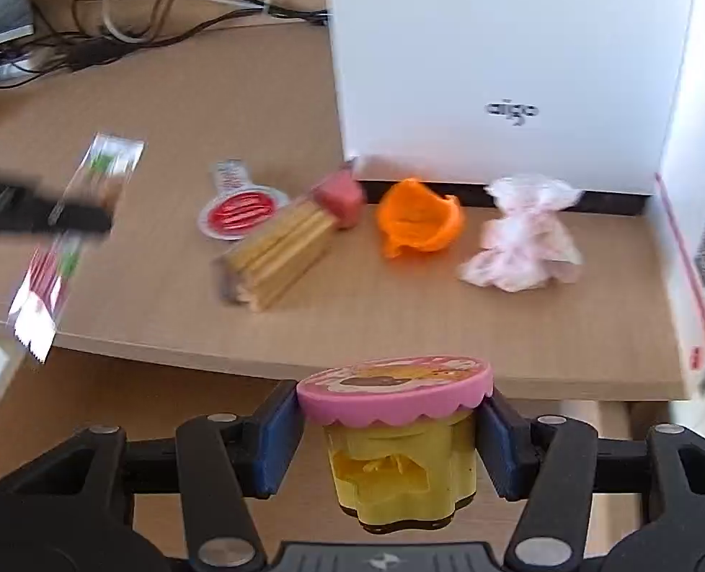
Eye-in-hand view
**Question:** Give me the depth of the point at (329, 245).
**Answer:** 13.6 inches.

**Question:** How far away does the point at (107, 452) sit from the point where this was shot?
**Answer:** 3.1 inches.

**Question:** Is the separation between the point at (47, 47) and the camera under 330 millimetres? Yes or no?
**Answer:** No.

